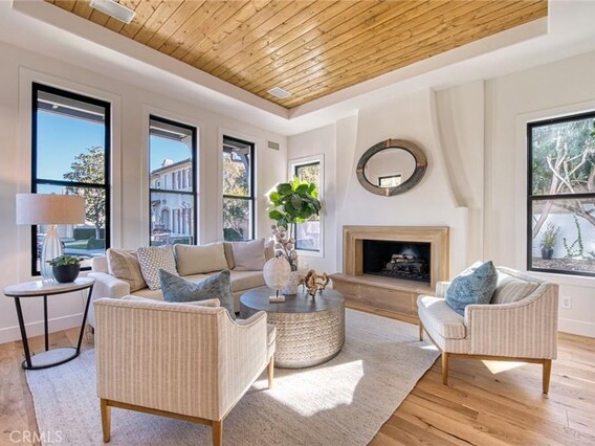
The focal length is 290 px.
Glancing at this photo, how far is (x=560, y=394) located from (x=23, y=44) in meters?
5.58

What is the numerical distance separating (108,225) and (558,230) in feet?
17.5

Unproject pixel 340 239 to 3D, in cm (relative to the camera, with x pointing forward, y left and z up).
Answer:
(486, -74, -27)

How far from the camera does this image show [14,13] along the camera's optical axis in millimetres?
2538

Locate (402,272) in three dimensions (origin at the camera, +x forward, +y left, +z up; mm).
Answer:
(4362, -1602, -754)

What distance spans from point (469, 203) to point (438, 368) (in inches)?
87.6

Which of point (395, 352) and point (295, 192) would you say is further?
point (295, 192)

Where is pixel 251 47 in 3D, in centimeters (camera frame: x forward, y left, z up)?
(325, 50, 195)

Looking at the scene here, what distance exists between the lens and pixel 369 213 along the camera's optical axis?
442cm

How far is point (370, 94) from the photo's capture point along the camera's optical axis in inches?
160

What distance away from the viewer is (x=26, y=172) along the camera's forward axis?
3.07 meters

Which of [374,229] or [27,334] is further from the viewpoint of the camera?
[374,229]

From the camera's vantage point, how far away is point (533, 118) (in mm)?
3275

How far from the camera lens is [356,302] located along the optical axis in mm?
4262

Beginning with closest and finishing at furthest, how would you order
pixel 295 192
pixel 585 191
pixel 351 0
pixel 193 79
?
pixel 351 0, pixel 585 191, pixel 193 79, pixel 295 192

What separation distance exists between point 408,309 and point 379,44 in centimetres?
317

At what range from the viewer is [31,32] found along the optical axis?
9.14ft

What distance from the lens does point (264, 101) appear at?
4674 mm

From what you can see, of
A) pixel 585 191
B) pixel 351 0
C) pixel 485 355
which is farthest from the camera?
pixel 585 191

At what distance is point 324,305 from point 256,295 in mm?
659

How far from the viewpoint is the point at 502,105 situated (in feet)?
11.4

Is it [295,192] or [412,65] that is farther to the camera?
[295,192]

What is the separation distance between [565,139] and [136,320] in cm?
437
